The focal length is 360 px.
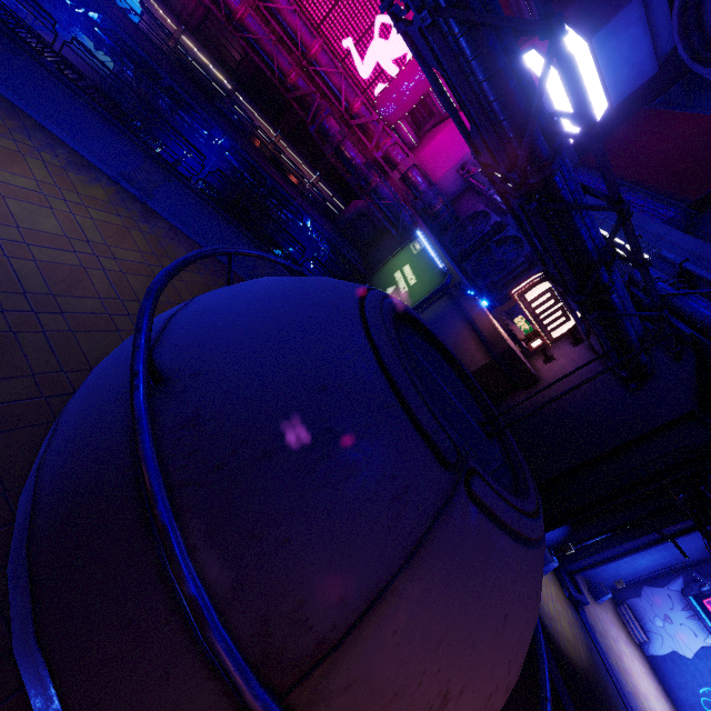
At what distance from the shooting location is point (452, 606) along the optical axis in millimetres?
3061

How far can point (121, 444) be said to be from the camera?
3248 mm

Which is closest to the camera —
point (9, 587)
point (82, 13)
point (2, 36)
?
point (9, 587)

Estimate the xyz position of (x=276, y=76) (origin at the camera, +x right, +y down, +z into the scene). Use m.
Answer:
(-6.43, -22.62, 28.78)

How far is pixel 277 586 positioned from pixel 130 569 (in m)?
1.19

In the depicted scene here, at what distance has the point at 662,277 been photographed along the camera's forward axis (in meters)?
15.5

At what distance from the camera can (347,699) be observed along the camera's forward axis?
2.74 meters

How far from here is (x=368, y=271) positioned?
31.4 meters

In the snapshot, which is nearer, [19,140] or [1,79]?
[19,140]

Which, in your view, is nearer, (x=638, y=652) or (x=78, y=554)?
(x=78, y=554)

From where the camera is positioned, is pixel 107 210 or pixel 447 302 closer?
pixel 107 210

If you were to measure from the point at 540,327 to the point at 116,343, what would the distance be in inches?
644

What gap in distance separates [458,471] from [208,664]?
8.28ft

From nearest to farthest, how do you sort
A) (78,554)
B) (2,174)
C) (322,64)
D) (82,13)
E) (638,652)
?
(78,554) < (2,174) < (82,13) < (638,652) < (322,64)

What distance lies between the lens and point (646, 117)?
30.9 meters

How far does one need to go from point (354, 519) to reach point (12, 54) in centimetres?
1672

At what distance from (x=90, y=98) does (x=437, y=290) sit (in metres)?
17.8

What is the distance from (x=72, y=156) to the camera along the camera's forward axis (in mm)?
9938

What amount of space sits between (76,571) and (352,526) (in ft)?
7.67

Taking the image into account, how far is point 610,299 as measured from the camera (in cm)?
1189

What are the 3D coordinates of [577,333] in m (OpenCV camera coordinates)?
(11.20, -1.09, 17.97)

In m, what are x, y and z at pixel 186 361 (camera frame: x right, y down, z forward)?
(-1.73, 0.06, 3.63)

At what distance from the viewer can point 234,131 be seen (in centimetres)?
2577
